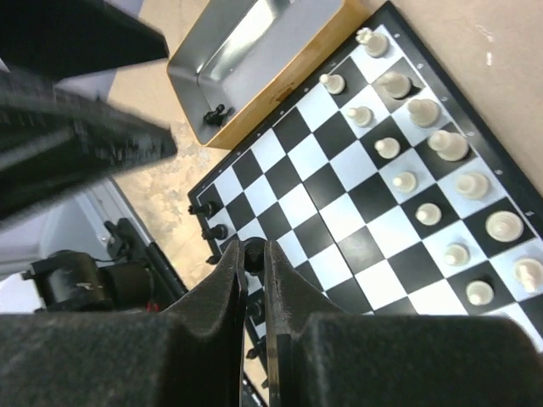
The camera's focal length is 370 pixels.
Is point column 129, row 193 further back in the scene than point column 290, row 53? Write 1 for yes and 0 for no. 1
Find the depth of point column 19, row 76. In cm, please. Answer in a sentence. Point column 19, row 76 sits about 10.7 cm away.
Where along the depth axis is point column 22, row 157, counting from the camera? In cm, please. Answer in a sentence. The depth is 12.0 cm.
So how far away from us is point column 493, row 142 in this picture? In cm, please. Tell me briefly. Roughly 25.1 cm from the viewpoint.
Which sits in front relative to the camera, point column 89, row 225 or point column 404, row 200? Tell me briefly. Should be point column 404, row 200.
